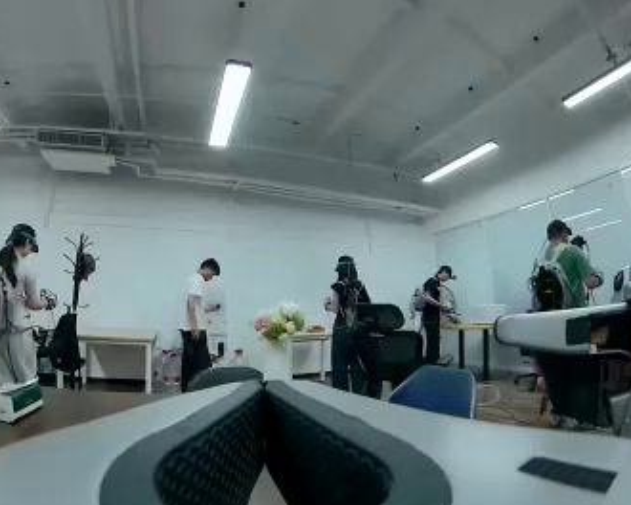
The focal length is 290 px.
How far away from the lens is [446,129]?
4.006 meters

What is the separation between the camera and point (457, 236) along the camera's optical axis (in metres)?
4.988

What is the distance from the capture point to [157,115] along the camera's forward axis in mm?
3099

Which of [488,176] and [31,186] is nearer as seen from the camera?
[31,186]

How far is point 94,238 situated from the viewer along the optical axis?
299.5cm

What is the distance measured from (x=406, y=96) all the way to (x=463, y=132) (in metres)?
1.340

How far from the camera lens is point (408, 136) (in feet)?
14.755

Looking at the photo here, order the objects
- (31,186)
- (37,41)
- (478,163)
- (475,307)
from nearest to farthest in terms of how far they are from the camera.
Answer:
1. (37,41)
2. (31,186)
3. (475,307)
4. (478,163)

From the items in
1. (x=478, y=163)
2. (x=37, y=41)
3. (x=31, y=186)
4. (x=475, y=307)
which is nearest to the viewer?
(x=37, y=41)

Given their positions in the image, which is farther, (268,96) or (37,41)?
(268,96)

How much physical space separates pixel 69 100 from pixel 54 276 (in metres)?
2.197

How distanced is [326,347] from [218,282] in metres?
1.777

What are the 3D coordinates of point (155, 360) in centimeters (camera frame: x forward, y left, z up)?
(295.9, 183.3, -131.3)

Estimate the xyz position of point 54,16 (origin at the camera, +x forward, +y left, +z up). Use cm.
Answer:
(136.7, 210.4, 204.5)

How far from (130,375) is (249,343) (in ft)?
5.126

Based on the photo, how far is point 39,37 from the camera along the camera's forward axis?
4.824ft

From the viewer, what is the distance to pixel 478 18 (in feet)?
7.704

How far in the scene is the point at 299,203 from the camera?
4.449 meters

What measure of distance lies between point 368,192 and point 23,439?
5.048 m

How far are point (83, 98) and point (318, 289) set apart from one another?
3990 mm

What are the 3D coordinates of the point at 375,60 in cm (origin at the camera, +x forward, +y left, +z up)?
(292.4, -75.2, 214.2)

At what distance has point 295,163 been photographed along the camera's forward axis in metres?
4.420

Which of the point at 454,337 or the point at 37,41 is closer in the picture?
the point at 37,41
